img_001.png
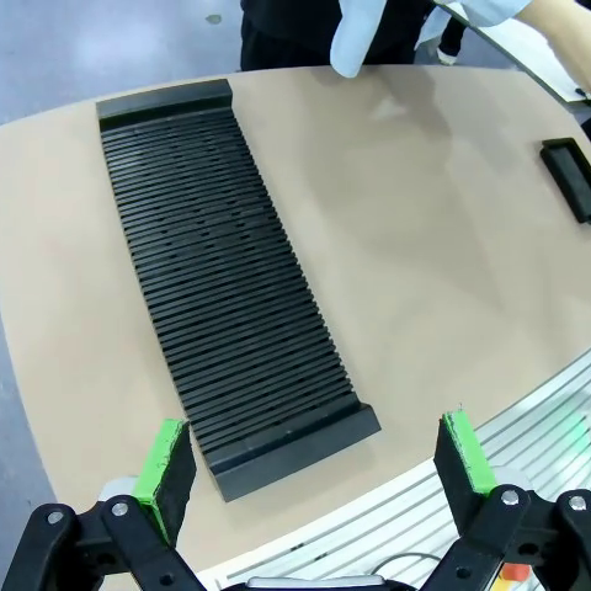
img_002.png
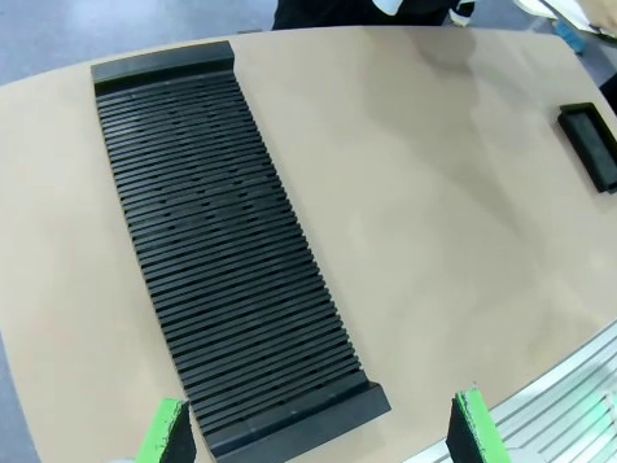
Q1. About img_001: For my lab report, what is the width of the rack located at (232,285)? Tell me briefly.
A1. Best guess: 17.6 centimeters.

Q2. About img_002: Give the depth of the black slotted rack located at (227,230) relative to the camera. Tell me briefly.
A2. Somewhere near 48.5 centimeters.

